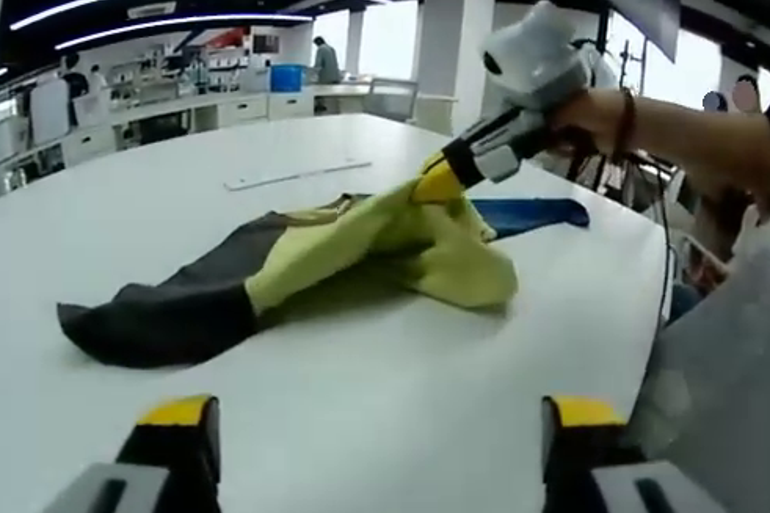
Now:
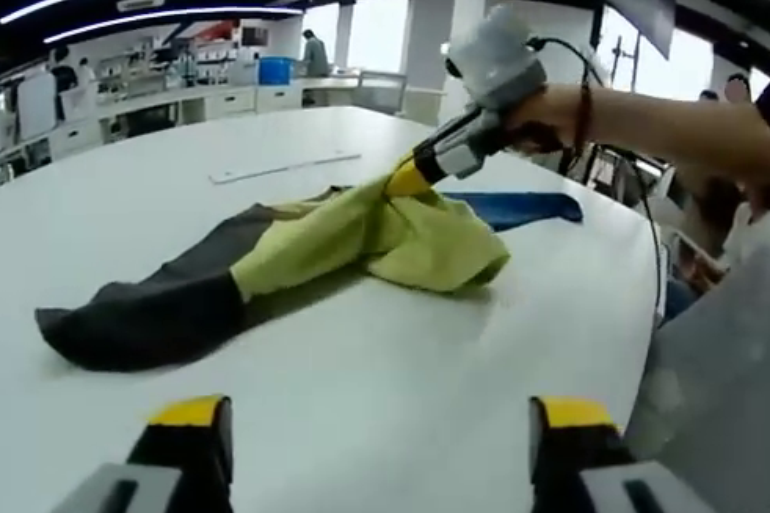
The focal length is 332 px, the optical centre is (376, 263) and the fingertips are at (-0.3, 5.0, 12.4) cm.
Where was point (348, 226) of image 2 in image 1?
[369, 234]
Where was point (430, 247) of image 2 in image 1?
[443, 255]
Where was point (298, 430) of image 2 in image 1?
[309, 429]
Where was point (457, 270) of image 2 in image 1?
[467, 279]
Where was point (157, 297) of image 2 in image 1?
[177, 301]
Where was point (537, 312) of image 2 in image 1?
[543, 318]
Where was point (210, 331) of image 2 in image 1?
[224, 333]
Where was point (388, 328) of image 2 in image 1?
[400, 335]
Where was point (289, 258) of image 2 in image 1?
[302, 264]
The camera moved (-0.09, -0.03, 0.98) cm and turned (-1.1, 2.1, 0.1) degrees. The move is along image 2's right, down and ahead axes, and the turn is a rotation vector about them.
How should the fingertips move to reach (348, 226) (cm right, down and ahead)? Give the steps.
Same point in image 1: (369, 234)
Lens distortion: small
Without the rotation = (369, 234) rotated by (1.1, -2.1, -0.1) degrees = (357, 228)
Shift in x = 357 - 348 = 9 px, too small to triangulate
Depth ~ 28.3 cm
Right of the camera = (x - centre x) * depth / focal length = (348 - 376) * 28.3 / 332 = -2.4 cm
Down from the camera = (y - centre y) * depth / focal length = (226 - 263) * 28.3 / 332 = -3.2 cm
From the fingertips = (right, down, depth) - fingertips = (-2.4, -3.2, 28.3) - (-0.3, 5.0, 12.4) = (-2.1, -8.2, 15.9) cm
Would the fingertips close on that exact spot? no
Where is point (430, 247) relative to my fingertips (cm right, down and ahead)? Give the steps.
Same point in image 1: (443, 255)
Lens distortion: small
Without the rotation = (443, 255) rotated by (1.1, -2.1, -0.1) degrees = (430, 249)
Shift in y = 249 - 247 = 2 px, too small to triangulate
Depth ~ 28.2 cm
Right of the camera = (x - centre x) * depth / focal length = (430 - 376) * 28.2 / 332 = 4.6 cm
Down from the camera = (y - centre y) * depth / focal length = (247 - 263) * 28.2 / 332 = -1.4 cm
From the fingertips = (right, down, depth) - fingertips = (4.6, -1.4, 28.2) - (-0.3, 5.0, 12.4) = (4.9, -6.4, 15.8) cm
Would the fingertips close on that exact spot? no
